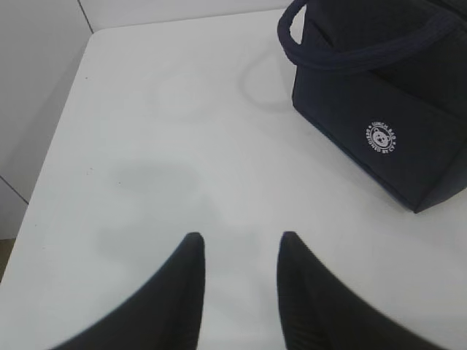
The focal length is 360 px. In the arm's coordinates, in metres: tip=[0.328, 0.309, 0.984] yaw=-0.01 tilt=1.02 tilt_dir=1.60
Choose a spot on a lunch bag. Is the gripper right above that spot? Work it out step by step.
Lunch bag: at (379, 110)
Going straight down, the gripper lands: below the image
Gap right in the image ~ 0.126 m
Gap up in the image ~ 0.205 m
Image right, in the arm's axes = (cos(yaw), sin(yaw)) = (cos(-0.01), sin(-0.01)) = (1.000, -0.010)
Image up, in the arm's axes = (-sin(yaw), cos(yaw)) = (0.010, 1.000)
Move = gap right * image right + gap up * image up = 0.126 * (1.000, -0.010) + 0.205 * (0.010, 1.000) = (0.128, 0.204) m
New position = tip + move = (0.328, 0.309) + (0.128, 0.204) = (0.456, 0.513) m
Distance to move = sqrt(0.128**2 + 0.204**2) = 0.241 m
Lined up (within 0.02 m)? 0.241 >= 0.02, so no
